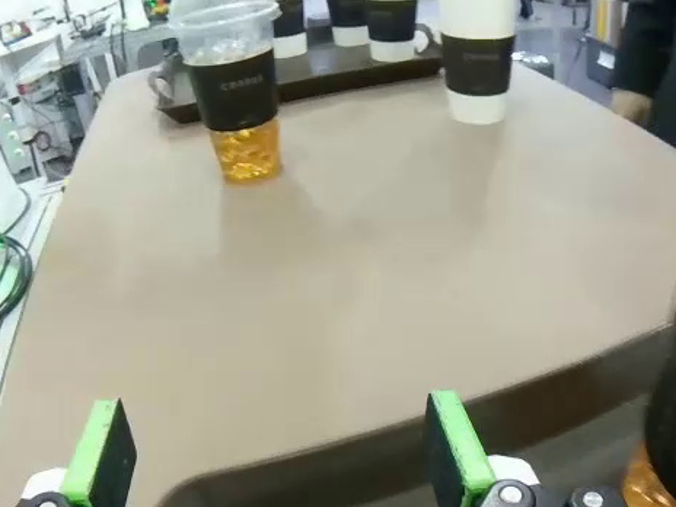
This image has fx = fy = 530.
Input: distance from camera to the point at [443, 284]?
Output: 0.322 metres.
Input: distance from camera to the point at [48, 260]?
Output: 0.393 metres.
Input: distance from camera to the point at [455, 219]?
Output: 0.378 metres.
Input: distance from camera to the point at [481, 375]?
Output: 0.260 metres.
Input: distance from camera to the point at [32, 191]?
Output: 0.826 metres.
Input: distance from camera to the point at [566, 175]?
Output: 0.417 metres.
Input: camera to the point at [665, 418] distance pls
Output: 0.140 metres from the camera.
